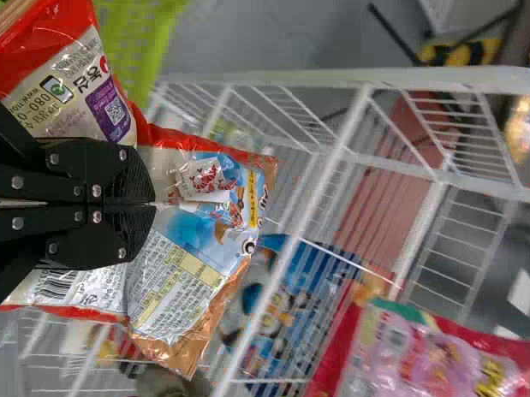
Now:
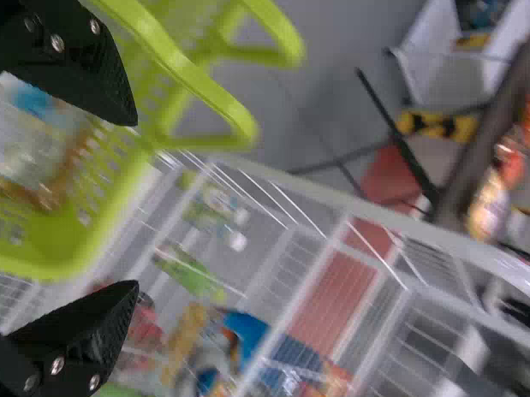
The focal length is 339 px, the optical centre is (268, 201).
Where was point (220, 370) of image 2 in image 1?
[263, 283]
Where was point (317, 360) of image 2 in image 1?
[356, 260]
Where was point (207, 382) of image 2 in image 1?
[252, 295]
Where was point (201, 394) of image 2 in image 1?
[248, 307]
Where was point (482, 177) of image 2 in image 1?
hidden
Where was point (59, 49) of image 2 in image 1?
on the gripper
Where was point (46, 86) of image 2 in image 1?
on the gripper
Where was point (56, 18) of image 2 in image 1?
on the gripper
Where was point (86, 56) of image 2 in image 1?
on the gripper
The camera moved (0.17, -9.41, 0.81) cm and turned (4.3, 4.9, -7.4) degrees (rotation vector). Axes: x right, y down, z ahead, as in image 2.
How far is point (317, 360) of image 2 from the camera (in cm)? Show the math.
In image 1: (356, 260)
Lens distortion: small
Corrected for the turn = (356, 260) rotated by (-4.3, -4.9, 7.4) degrees = (317, 294)
Disparity in y = 294 − 360 = -66 px
Pixels from centre = 294 − 201 = 93 px
Depth = (focal length × move down − pixels from centre × move ahead) ÷ disparity = (339 × (-9.41) − 93 × 0.81) ÷ (-66) = (-3189.99 − 75.33) ÷ (-66) = -3265.32 ÷ (-66) = 49.5 cm
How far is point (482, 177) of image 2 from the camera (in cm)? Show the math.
In image 1: hidden, so can't triangulate
Estimated depth ≈ 109.6 cm
